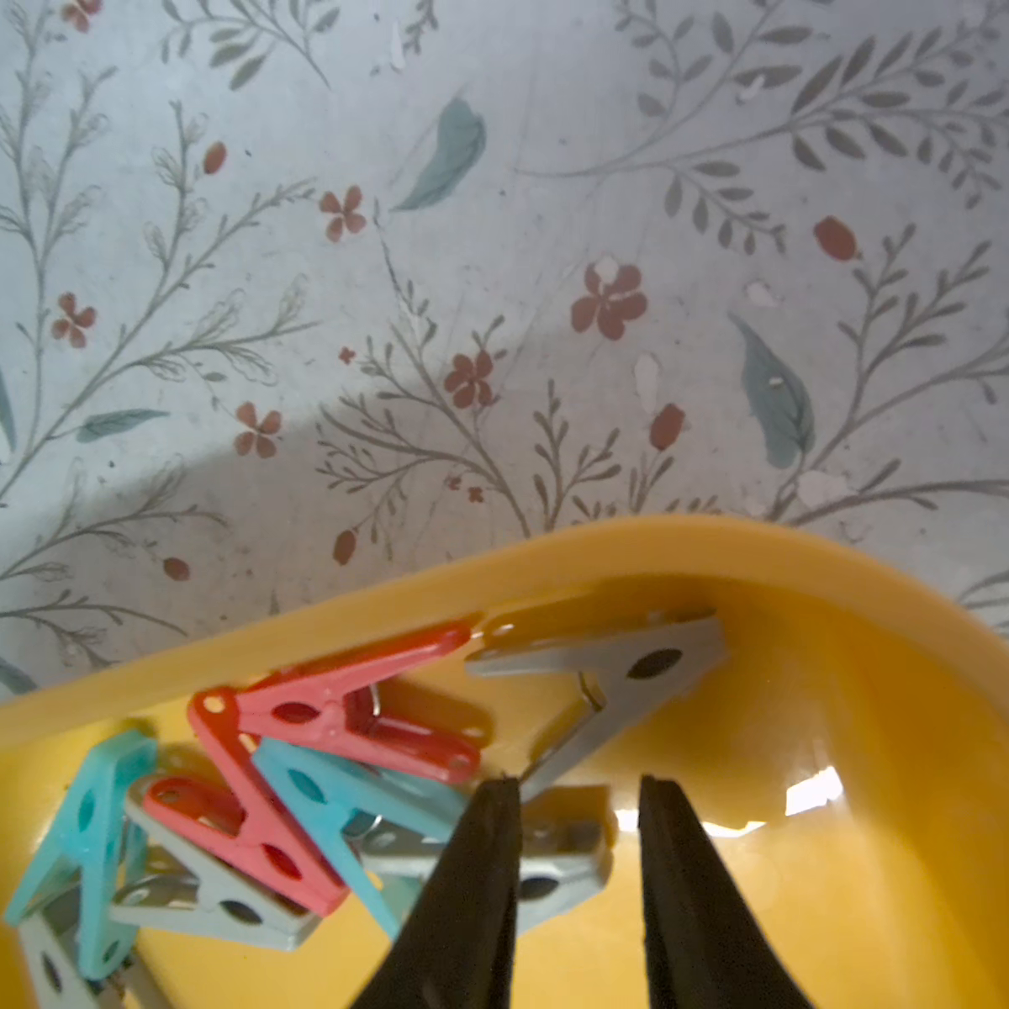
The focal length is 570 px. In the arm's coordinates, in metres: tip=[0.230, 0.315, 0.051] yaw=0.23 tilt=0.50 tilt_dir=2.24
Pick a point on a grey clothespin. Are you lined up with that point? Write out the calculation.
Grey clothespin: pixel (636, 670)
Going straight down, the gripper lands at: (608, 743)
Error right in the image ≈ 0.006 m
Error up in the image ≈ 0.016 m
Image right, in the arm's axes = (cos(yaw), sin(yaw)) = (cos(0.23), sin(0.23)) = (0.974, 0.228)
Image up, in the arm's axes = (-sin(yaw), cos(yaw)) = (-0.228, 0.974)
Move = error right × image right + error up × image up = 0.006 × (0.974, 0.228) + 0.016 × (-0.228, 0.974) = (0.002, 0.017) m
Target = tip + move = (0.230, 0.315) + (0.002, 0.017) = (0.232, 0.332) m
Length of the move = √(0.002² + 0.017²) = 0.017 m
Lined up (within 0.02 m)? 0.017 < 0.02, so yes
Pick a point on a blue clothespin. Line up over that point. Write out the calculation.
Blue clothespin: pixel (87, 842)
Going straight down, the gripper lands at: (608, 743)
Error right in the image ≈ -0.131 m
Error up in the image ≈ -0.032 m
Image right, in the arm's axes = (cos(yaw), sin(yaw)) = (cos(0.23), sin(0.23)) = (0.974, 0.228)
Image up, in the arm's axes = (-sin(yaw), cos(yaw)) = (-0.228, 0.974)
Move = error right × image right + error up × image up = -0.131 × (0.974, 0.228) + (-0.032) × (-0.228, 0.974) = (-0.120, -0.061) m
Target = tip + move = (0.230, 0.315) + (-0.120, -0.061) = (0.110, 0.254) m
Length of the move = √((-0.120)² + (-0.061)²) = 0.135 m
Lined up to begin with (within 0.02 m)? 0.135 ≥ 0.02, so no
